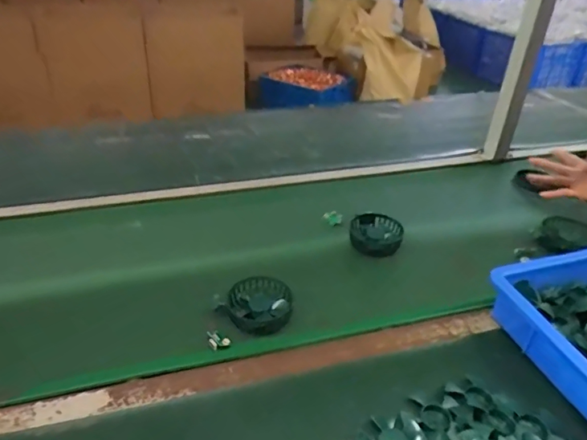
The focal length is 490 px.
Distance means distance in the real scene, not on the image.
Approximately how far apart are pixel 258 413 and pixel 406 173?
0.663 meters

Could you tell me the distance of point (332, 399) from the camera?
55.1 centimetres

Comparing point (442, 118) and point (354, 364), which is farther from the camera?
point (442, 118)

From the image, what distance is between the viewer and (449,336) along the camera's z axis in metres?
0.653

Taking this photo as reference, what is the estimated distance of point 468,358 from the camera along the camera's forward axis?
1.990ft

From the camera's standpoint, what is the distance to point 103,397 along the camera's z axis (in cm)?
54.5

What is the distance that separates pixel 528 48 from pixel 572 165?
246 mm

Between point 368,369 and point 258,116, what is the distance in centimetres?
79.4

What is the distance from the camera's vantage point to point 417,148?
118.0cm

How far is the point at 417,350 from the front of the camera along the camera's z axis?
2.016 feet

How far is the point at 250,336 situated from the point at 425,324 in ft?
0.781

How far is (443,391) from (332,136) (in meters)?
0.719

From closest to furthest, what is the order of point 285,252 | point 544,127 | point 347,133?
point 285,252
point 347,133
point 544,127

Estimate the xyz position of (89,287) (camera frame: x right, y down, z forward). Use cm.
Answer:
(-29.9, 9.9, 72.0)

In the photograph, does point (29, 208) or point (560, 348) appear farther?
point (29, 208)

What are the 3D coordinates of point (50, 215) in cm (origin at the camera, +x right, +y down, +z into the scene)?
(-41.1, -0.8, 82.9)

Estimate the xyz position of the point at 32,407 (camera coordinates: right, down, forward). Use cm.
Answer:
(-28.1, 20.2, 52.8)

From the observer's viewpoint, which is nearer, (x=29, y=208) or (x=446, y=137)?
(x=29, y=208)

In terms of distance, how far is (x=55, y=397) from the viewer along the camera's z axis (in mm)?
542

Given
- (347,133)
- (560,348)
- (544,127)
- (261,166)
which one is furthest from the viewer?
(544,127)

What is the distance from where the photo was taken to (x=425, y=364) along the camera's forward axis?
59.5cm

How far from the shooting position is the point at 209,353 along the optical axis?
606 millimetres

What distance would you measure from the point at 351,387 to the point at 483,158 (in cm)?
73.1
